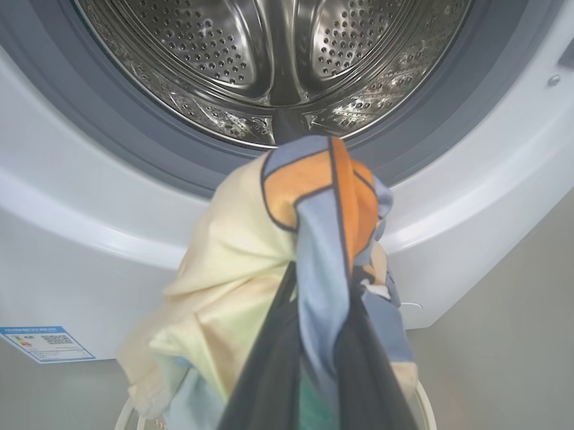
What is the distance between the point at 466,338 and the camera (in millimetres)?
501

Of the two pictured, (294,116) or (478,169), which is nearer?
(478,169)

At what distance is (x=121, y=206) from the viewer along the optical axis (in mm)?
244

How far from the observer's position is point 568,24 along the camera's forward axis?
164mm

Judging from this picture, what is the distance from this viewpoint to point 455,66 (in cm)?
21.3

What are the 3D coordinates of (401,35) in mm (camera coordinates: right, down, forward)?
(180, -286, 449)

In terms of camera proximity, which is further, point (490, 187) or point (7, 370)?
point (7, 370)

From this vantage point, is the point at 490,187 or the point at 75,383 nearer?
the point at 490,187

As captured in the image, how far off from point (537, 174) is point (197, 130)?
1.012 ft

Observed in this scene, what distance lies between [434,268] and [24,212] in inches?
15.19

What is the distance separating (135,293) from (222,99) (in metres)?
0.335

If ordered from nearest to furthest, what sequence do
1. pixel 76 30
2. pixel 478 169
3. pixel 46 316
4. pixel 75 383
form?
pixel 76 30
pixel 478 169
pixel 46 316
pixel 75 383

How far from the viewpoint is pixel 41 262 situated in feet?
0.838

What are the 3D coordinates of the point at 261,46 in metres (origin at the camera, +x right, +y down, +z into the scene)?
(-0.040, -0.264, 0.468)

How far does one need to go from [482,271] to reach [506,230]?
95mm

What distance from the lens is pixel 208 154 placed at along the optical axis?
25.1 cm

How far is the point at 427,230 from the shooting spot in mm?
292

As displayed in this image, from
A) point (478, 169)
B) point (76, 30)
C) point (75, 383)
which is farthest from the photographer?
point (75, 383)

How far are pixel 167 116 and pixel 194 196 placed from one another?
7.0 centimetres

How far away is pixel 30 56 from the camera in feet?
0.519

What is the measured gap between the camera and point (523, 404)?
42.9 cm

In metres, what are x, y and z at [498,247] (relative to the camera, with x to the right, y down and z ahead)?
(0.254, 0.040, 0.335)

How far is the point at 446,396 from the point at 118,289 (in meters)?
0.466
